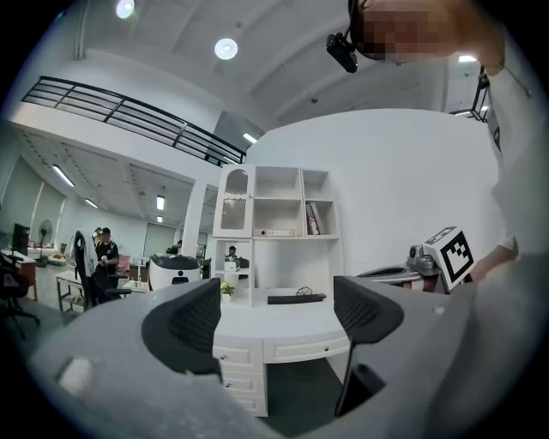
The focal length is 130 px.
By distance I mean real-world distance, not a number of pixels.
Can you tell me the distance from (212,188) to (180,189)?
43.39 inches

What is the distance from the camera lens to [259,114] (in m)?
3.551

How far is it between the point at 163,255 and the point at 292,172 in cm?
154.5

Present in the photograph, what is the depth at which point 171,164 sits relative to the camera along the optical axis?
1.732m

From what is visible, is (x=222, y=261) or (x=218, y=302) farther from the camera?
(x=222, y=261)

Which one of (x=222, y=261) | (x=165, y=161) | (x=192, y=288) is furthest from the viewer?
(x=165, y=161)

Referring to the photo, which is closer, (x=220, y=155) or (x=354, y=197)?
(x=354, y=197)

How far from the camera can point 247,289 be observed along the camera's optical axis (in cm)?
102.1

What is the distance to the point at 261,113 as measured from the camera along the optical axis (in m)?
3.603

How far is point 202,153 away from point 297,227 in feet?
8.475

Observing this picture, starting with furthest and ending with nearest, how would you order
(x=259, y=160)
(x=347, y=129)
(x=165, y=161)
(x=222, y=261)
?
(x=259, y=160)
(x=165, y=161)
(x=347, y=129)
(x=222, y=261)

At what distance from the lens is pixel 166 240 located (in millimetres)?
4560

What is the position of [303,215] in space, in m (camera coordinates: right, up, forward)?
(0.215, 0.012, 1.000)

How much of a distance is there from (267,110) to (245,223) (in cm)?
473.8

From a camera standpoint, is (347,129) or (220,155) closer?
(347,129)

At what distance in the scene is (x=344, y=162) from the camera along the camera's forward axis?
4.206 ft

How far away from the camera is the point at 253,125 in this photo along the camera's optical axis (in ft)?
11.492

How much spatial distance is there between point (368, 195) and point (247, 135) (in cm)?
417.6

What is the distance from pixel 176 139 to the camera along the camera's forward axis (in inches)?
75.41

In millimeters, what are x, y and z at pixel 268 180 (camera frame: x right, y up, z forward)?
(-71, 378, 1298)

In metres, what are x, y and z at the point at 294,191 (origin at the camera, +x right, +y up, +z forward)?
(0.193, 0.264, 1.307)

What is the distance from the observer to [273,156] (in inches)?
86.71

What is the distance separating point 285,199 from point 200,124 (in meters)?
3.071
